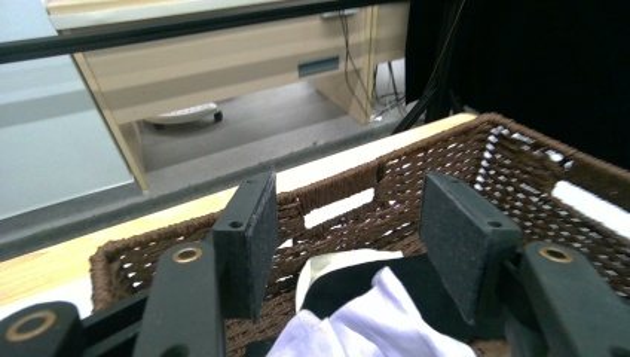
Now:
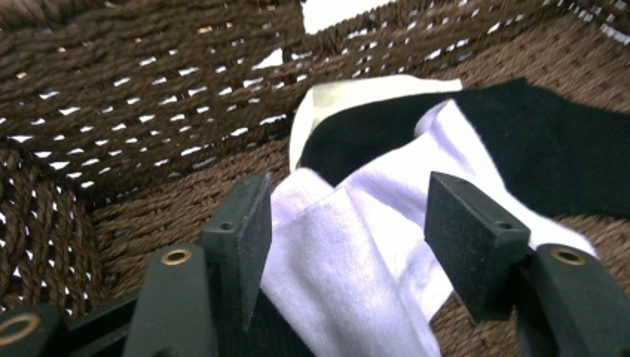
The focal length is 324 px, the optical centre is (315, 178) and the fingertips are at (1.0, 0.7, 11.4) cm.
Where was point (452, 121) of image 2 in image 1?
[389, 278]
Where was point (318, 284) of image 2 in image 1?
out of view
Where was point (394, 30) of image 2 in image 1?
[357, 224]
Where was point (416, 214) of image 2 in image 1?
[376, 339]
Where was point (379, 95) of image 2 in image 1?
[351, 262]
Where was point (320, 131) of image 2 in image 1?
[315, 286]
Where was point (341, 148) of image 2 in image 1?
[328, 296]
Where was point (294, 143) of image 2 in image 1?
[299, 294]
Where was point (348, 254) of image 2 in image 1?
out of view
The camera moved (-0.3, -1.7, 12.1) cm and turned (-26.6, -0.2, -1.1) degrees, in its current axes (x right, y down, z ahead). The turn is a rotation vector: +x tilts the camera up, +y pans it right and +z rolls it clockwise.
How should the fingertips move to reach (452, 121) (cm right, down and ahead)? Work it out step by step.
In image 1: (389, 278)
Lens distortion: small
Corrected for the turn = (389, 278) rotated by (26.6, 0.2, 1.1) degrees = (387, 125)
Disparity in x = 387 - 452 = -65 px
Pixels from centre = 387 - 315 = 72 px
Depth = (focal length × move right - pixels from centre × move ahead) / disparity = (324 × (-0.3) - 72 × 12.1) / (-65) = (-97.2 - 871.2) / (-65) = -968.4 / (-65) = 14.9 cm
Right of the camera = (x - centre x) × depth / focal length = (452 - 315) × 14.9 / 324 = 6.3 cm
Down from the camera = (y - centre y) × depth / focal length = (121 - 178) × 14.9 / 324 = -2.6 cm
From the fingertips = (right, down, depth) - fingertips = (6.3, -2.6, 14.9) - (1.0, 0.7, 11.4) = (5.3, -3.3, 3.5) cm
Would closing now pinch that exact spot? no
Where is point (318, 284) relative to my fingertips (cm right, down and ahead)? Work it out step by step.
In image 1: out of view, so can't triangulate
Depth ≈ 12.3 cm
Right of the camera = (x - centre x) × depth / focal length = (318 - 315) × 12.3 / 324 = 0.1 cm
Down from the camera = (y - centre y) × depth / focal length = (284 - 178) × 12.3 / 324 = 4.0 cm
From the fingertips = (right, down, depth) - fingertips = (0.1, 4.0, 12.3) - (1.0, 0.7, 11.4) = (-0.9, 3.3, 0.9) cm
Would closing now pinch that exact spot? no
